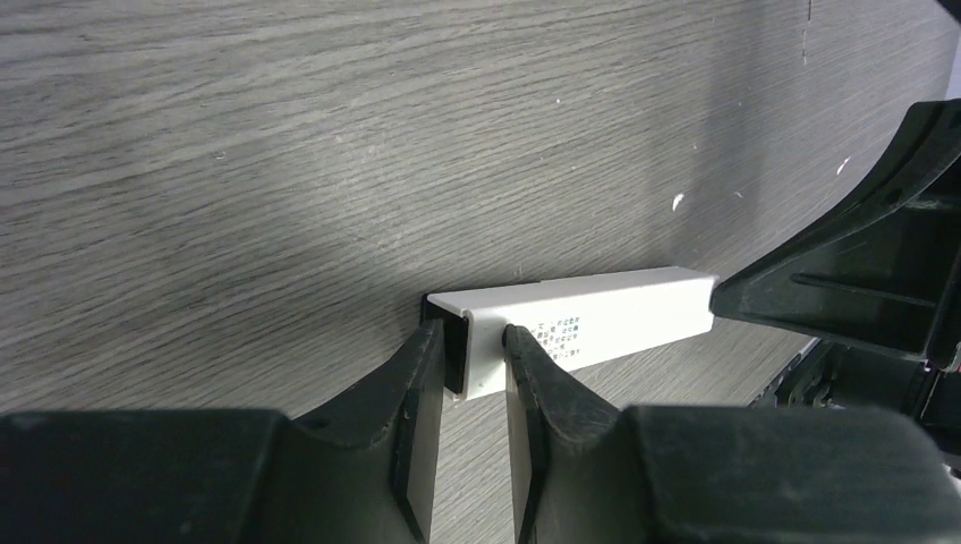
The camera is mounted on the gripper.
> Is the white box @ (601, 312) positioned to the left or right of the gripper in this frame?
right
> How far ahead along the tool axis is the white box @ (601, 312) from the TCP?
20mm
